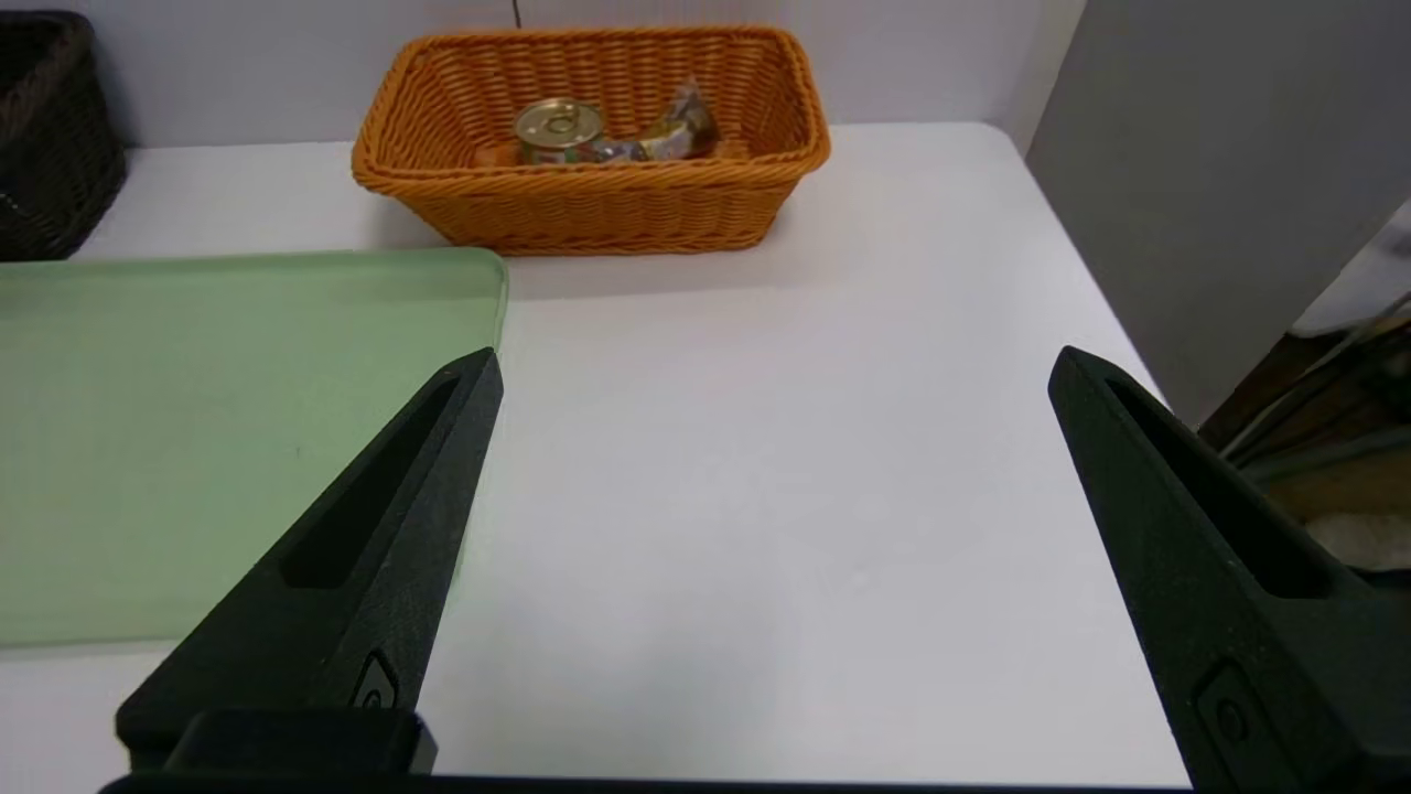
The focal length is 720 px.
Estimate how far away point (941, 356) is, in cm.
44.0
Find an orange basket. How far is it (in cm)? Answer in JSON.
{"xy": [688, 205], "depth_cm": 45.1}
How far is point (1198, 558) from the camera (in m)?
0.080
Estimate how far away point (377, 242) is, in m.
0.502
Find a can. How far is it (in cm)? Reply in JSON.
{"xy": [560, 122], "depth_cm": 52.1}
